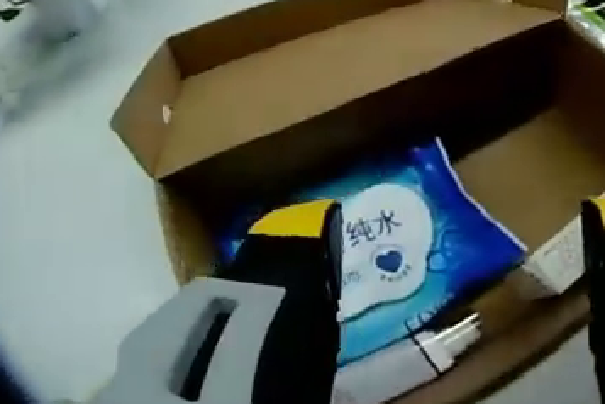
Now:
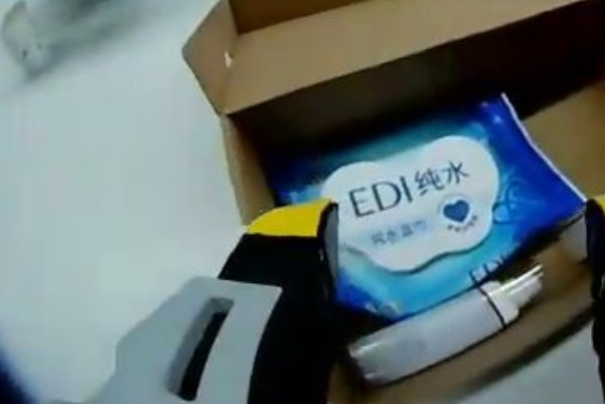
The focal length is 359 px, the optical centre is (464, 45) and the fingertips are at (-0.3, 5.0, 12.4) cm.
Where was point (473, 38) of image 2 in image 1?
[412, 78]
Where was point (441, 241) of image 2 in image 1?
[375, 292]
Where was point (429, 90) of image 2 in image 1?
[362, 135]
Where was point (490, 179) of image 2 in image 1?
[423, 227]
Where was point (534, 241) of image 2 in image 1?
[468, 292]
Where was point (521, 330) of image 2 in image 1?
[458, 376]
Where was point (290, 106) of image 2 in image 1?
[225, 161]
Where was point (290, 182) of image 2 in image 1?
[231, 233]
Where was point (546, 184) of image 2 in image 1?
[481, 232]
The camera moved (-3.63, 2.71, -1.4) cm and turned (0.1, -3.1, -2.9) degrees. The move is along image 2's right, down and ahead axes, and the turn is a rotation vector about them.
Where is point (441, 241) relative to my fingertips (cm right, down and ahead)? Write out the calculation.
In image 1: (375, 292)
Lens distortion: too large to triangulate
Depth by eye ≈ 18.4 cm
Right of the camera ≈ -1.3 cm
Down from the camera ≈ 11.3 cm
From the fingertips = (right, down, depth) - fingertips = (-1.3, 11.3, 18.4) - (-0.3, 5.0, 12.4) = (-1.0, 6.3, 6.0) cm
Between the fingers? no
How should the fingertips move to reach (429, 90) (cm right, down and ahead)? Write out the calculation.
In image 1: (362, 135)
Lens distortion: too large to triangulate
Depth by eye ≈ 22.1 cm
Right of the camera = (x - centre x) * depth / focal length = (429 - 464) * 22.1 / 359 = -2.2 cm
Down from the camera = (y - centre y) * depth / focal length = (90 - 45) * 22.1 / 359 = 2.8 cm
From the fingertips = (right, down, depth) - fingertips = (-2.2, 2.8, 22.1) - (-0.3, 5.0, 12.4) = (-1.9, -2.2, 9.7) cm
Between the fingers? no
